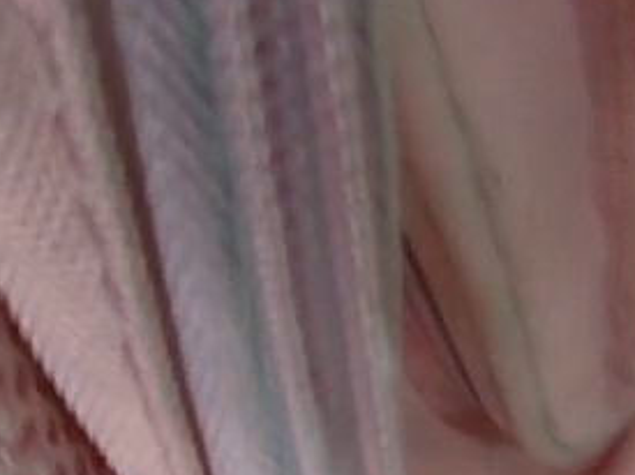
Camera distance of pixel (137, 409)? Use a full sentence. From where the picture was taken, pixel (137, 409) is about 2.6 inches away.
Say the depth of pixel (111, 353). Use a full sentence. Looking through the camera, pixel (111, 353) is about 2.5 inches away.
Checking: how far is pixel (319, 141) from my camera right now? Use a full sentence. Relative to the camera, pixel (319, 141) sits at a depth of 2.5 inches.
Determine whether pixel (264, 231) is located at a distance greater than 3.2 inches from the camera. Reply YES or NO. NO
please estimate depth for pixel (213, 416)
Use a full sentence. Pixel (213, 416) lies at roughly 2.7 inches from the camera.
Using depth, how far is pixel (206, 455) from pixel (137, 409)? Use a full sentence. The actual distance between pixel (206, 455) and pixel (137, 409) is close to 0.3 inches.
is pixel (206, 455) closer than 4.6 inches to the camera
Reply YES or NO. YES
